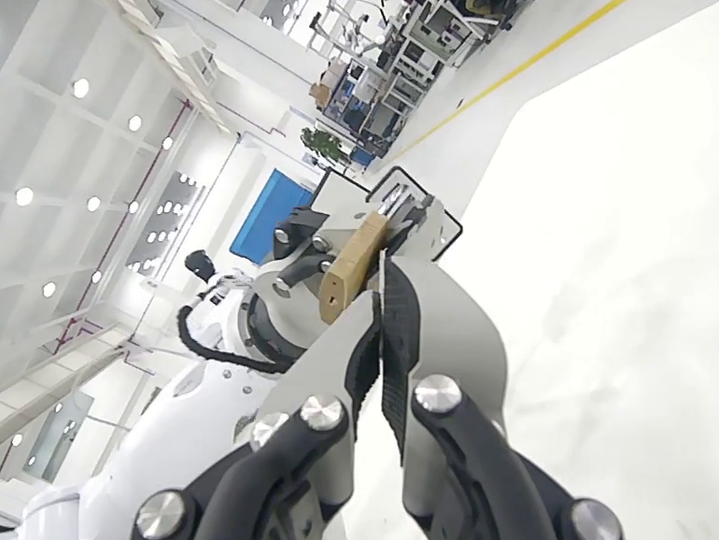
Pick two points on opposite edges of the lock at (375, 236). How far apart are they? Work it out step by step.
Physical size ≈ 5.8 cm
Opposite edges: (319, 307), (411, 193)
Size in pixels = √((411 - 319)² + (307 - 193)²) = 146 px
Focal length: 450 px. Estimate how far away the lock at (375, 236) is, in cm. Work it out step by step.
Depth = focal length · physical size / size in pixels = 450 · 5.8 / 146 = 17.9 cm
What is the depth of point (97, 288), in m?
5.712
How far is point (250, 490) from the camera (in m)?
0.071
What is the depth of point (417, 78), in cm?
481.9
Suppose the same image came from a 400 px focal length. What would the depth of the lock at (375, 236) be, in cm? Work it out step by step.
Depth = focal length · physical size / size in pixels = 400 · 5.8 / 146 = 15.9 cm
